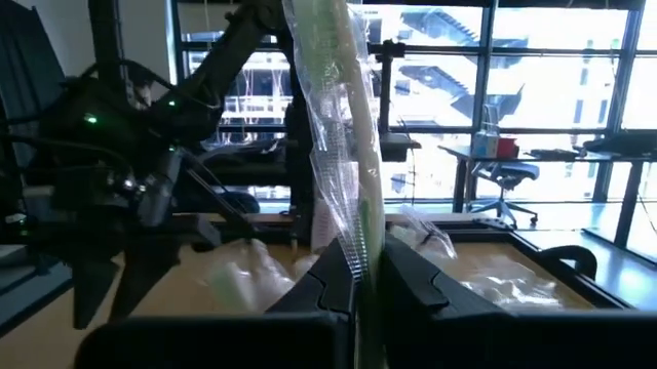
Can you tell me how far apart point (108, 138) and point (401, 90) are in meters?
3.350

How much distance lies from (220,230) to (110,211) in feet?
1.108

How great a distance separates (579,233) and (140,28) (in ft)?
14.002

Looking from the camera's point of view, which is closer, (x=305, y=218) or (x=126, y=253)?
(x=126, y=253)

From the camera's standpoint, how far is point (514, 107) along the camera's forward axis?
11.102 feet

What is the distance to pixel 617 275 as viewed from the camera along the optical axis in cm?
215.6

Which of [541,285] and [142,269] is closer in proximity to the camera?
[142,269]

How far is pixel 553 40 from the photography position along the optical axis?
332.8cm

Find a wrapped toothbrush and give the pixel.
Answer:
(344, 134)

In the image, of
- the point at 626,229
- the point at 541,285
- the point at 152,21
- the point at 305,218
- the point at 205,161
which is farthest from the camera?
the point at 152,21

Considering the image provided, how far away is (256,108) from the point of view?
322.4 centimetres

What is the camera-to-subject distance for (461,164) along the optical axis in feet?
8.447

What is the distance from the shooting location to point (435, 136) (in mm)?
3371

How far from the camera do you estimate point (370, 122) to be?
0.312 ft

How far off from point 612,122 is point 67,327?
4.402m

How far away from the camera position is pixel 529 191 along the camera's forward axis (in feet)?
10.457

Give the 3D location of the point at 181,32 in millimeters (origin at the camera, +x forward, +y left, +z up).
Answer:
(3108, 1453, 1434)

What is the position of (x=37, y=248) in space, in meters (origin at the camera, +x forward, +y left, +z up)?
(0.322, 0.292, -0.064)
